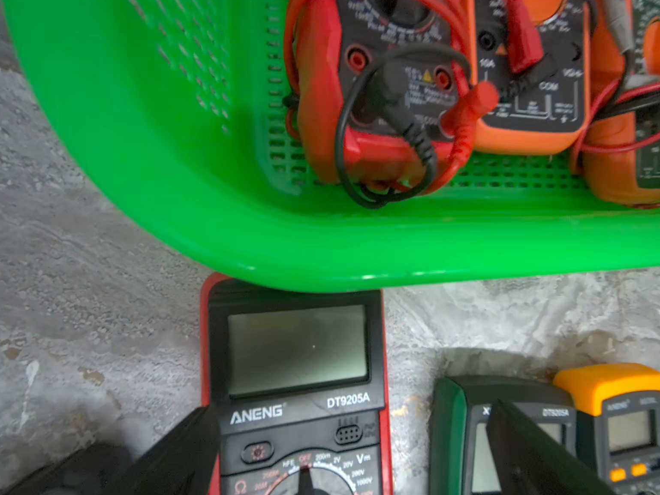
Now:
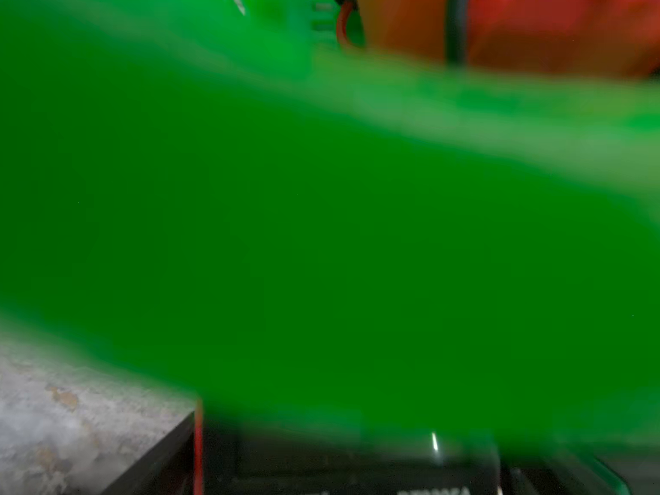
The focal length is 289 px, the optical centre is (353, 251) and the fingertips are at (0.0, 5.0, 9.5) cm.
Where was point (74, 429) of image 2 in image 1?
[101, 398]
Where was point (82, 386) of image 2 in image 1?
[106, 367]
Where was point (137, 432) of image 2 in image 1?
[149, 396]
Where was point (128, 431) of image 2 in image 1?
[143, 396]
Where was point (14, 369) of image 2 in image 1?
[52, 358]
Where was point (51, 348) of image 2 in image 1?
[81, 340]
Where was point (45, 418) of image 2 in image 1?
[77, 392]
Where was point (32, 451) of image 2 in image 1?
[67, 418]
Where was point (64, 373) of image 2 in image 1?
[92, 358]
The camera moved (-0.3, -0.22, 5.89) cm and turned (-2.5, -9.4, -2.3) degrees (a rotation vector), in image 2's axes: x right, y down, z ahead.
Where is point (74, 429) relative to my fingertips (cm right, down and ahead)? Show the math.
Same point in image 1: (101, 398)
Lens distortion: small
Without the rotation = (101, 398) rotated by (2.5, 9.4, 2.3) degrees = (174, 359)
Disparity in x = 174 − 74 = 100 px
Pixels from centre = 174 − 353 = -179 px
Depth = (focal length × move right − pixels from centre × move ahead) ÷ disparity = (289 × (-0.3) − (-179) × 5.89) ÷ 100 = (-86.7 − (-1054.31)) ÷ 100 = 967.61 ÷ 100 = 9.7 cm
Right of the camera ≈ -9.4 cm
Down from the camera ≈ 5.6 cm
Offset = (right, down, depth) − fingertips = (-9.4, 5.6, 9.7) − (0.0, 5.0, 9.5) = (-9.4, 0.6, 0.2) cm
Would closing now pinch that exact spot? no
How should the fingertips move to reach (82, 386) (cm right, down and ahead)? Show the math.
Same point in image 1: (106, 367)
Lens distortion: small
Without the rotation = (106, 367) rotated by (2.5, 9.4, 2.3) degrees = (178, 333)
Disparity in x = 178 − 82 = 96 px
Pixels from centre = 178 − 353 = -175 px
Depth = (focal length × move right − pixels from centre × move ahead) ÷ disparity = (289 × (-0.3) − (-175) × 5.89) ÷ 96 = (-86.7 − (-1030.75)) ÷ 96 = 944.05 ÷ 96 = 9.8 cm
Right of the camera ≈ -9.2 cm
Down from the camera ≈ 4.3 cm
Offset = (right, down, depth) − fingertips = (-9.2, 4.3, 9.8) − (0.0, 5.0, 9.5) = (-9.2, -0.7, 0.3) cm
Would closing now pinch that exact spot? no
